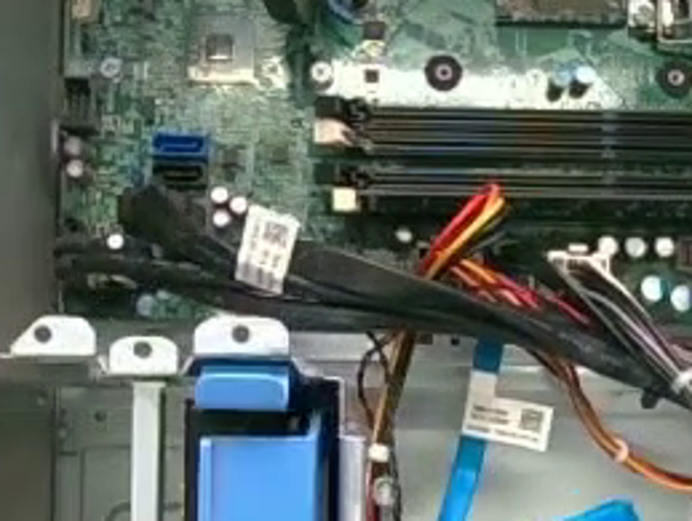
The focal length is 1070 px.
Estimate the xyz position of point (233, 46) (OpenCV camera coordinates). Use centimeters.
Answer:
(-3.5, -6.7, 35.0)

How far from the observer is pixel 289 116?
347mm

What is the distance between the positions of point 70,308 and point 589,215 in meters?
0.162

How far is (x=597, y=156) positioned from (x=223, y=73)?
12.1 cm

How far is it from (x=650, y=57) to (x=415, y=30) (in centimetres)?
7.6

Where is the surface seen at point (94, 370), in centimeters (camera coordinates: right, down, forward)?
(-4.8, 2.1, 20.8)

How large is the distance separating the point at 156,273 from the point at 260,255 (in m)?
0.034

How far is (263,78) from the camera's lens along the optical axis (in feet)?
1.143

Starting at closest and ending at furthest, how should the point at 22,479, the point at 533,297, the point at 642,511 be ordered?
the point at 533,297
the point at 22,479
the point at 642,511

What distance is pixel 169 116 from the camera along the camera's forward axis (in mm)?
348

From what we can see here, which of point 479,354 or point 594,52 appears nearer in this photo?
point 479,354

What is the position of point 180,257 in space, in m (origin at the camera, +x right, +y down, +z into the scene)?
(-0.043, 0.000, 0.286)

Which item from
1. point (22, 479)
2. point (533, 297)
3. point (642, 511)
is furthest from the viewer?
point (642, 511)

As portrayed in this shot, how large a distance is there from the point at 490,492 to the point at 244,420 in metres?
0.168

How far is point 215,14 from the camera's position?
35.2 centimetres

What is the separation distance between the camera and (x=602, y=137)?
1.093 feet

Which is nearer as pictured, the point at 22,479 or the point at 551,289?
the point at 551,289

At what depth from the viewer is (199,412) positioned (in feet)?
0.649

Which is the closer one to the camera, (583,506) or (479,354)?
(479,354)

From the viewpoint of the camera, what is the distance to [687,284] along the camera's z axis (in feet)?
1.093

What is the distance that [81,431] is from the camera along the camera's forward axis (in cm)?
34.9

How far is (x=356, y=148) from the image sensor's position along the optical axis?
1.106ft

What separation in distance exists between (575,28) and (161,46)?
0.133 metres
